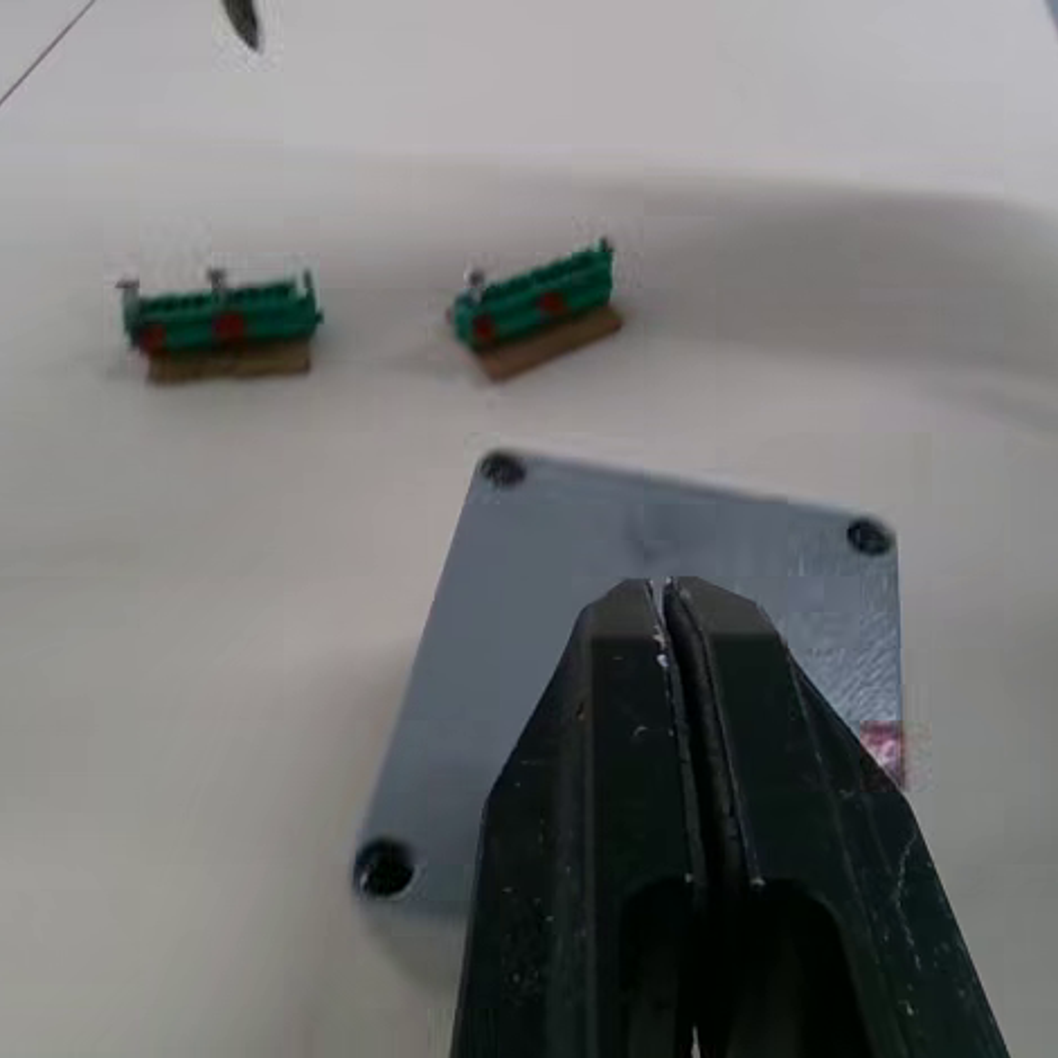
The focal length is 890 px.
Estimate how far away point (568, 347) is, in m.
0.249
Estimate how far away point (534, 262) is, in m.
0.274
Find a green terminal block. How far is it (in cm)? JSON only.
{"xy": [494, 314], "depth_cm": 23.8}
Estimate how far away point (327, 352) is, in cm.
24.3
